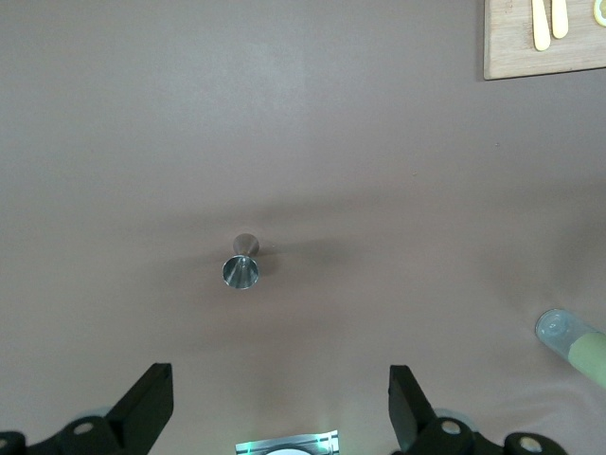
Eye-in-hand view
Question: Does the spot at x=416, y=54 lie beyond 30 centimetres of the camera? Answer yes or no.
Answer: yes

Question: I need the actual distance from the spot at x=80, y=243 to the spot at x=416, y=54, not the on-screen one.
Answer: 57.7 centimetres

Question: Distance of the spot at x=337, y=158 relative to the spot at x=254, y=228?
Answer: 17.0 centimetres

Question: depth of the spot at x=293, y=88
Answer: 52.9 centimetres

Question: How far does the spot at x=254, y=228 lie from the point of view of this shot?
Answer: 58.1 centimetres

Question: Tell me the distance from the viewpoint to the spot at x=80, y=243.
Answer: 55.9 centimetres

